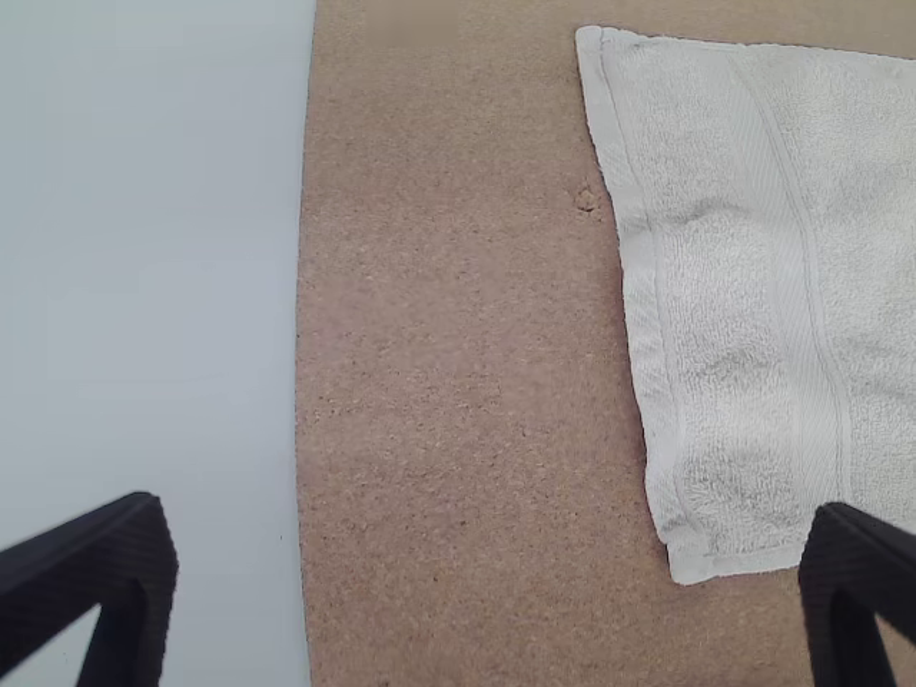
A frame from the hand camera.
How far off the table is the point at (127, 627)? approx. 7.5 inches
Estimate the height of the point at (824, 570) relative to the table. approx. 7.4 inches
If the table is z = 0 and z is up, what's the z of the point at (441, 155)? approx. 0.0 inches
